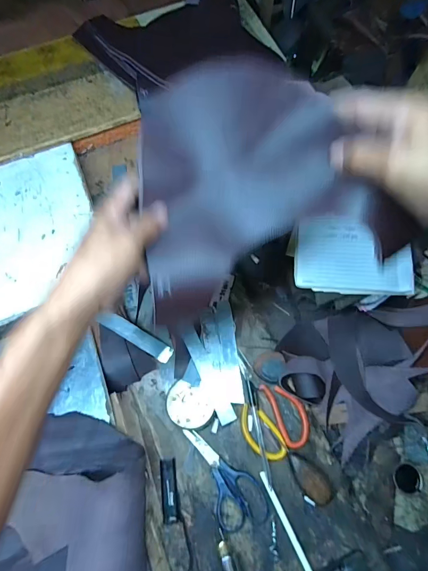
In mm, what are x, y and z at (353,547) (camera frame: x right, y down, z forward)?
(190, 356, 443)

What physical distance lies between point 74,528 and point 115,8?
3.597 feet

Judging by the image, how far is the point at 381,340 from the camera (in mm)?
526

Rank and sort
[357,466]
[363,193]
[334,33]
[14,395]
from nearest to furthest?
[14,395], [363,193], [357,466], [334,33]

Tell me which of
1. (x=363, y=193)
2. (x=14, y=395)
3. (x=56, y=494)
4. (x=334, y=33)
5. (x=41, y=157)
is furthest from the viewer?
(x=334, y=33)

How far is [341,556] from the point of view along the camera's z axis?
43.8 centimetres

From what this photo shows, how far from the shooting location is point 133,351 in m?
0.53

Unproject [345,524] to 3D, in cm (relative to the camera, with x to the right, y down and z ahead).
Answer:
(18.3, 33.2, 45.2)

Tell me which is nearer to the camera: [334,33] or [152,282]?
[152,282]

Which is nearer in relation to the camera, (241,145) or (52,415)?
(241,145)

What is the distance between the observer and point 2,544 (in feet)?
1.41

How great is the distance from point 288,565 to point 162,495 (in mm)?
190

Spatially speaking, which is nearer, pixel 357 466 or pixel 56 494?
pixel 56 494

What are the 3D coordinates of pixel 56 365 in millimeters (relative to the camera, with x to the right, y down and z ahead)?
(-122, 62, 249)

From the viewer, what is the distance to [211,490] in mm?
470

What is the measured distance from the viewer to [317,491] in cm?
45.1

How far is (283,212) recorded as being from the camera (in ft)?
1.05

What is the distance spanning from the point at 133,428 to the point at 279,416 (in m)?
0.23

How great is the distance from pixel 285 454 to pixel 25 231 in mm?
583

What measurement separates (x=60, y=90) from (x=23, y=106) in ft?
0.27

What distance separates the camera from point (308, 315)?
1.810 ft

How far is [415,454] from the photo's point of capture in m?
0.50

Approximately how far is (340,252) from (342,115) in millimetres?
209
